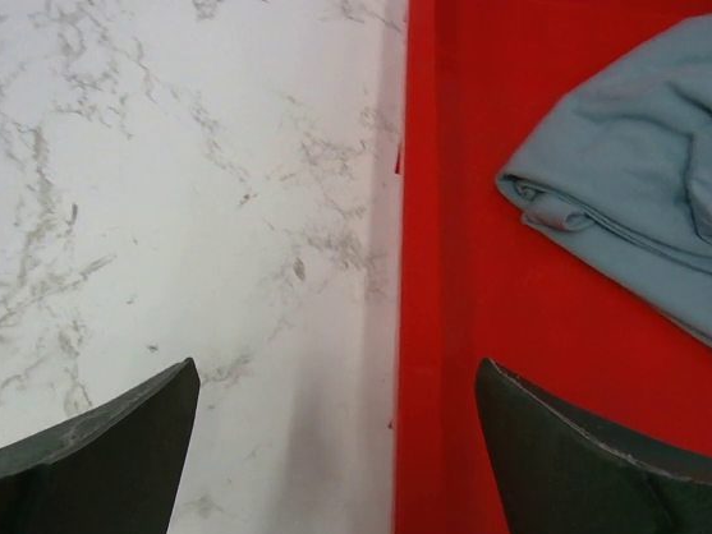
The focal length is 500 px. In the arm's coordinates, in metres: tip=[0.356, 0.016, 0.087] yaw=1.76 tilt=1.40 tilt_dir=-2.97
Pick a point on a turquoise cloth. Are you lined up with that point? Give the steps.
Turquoise cloth: pixel (632, 175)
Going straight down, the gripper lands at: (324, 447)
Offset right in the image ≈ 0.165 m
Offset up in the image ≈ 0.138 m
Image right, in the arm's axes = (cos(yaw), sin(yaw)) = (cos(1.76), sin(1.76)) = (-0.188, 0.982)
Image up, in the arm's axes = (-sin(yaw), cos(yaw)) = (-0.982, -0.188)
Move = offset right * image right + offset up * image up = 0.165 * (-0.188, 0.982) + 0.138 * (-0.982, -0.188) = (-0.167, 0.136) m
Goal = tip + move = (0.356, 0.016) + (-0.167, 0.136) = (0.189, 0.152) m
Length of the move = sqrt((-0.167)^2 + 0.136^2) = 0.215 m
Lined up (within 0.02 m)? 0.215 >= 0.02, so no
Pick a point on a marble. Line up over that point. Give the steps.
Marble: pixel (169, 184)
Going straight down, the gripper lands at: (324, 447)
Offset right in the image ≈ -0.088 m
Offset up in the image ≈ 0.145 m
Image right, in the arm's axes = (cos(yaw), sin(yaw)) = (cos(1.76), sin(1.76)) = (-0.188, 0.982)
Image up, in the arm's axes = (-sin(yaw), cos(yaw)) = (-0.982, -0.188)
Move = offset right * image right + offset up * image up = -0.088 * (-0.188, 0.982) + 0.145 * (-0.982, -0.188) = (-0.126, -0.114) m
Goal = tip + move = (0.356, 0.016) + (-0.126, -0.114) = (0.230, -0.098) m
Length of the move = sqrt((-0.126)^2 + (-0.114)^2) = 0.170 m
Lined up to begin with (within 0.02 m)? 0.170 >= 0.02, so no
